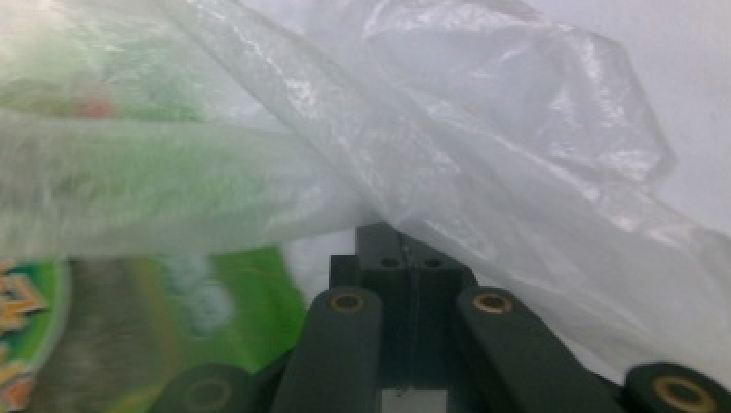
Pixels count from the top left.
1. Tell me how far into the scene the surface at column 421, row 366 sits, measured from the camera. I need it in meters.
About 0.079 m from the camera.
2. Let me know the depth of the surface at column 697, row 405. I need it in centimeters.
The depth is 5.5 cm.
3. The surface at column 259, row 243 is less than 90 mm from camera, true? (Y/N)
N
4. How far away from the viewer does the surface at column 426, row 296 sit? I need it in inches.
I'd say 3.1 in.
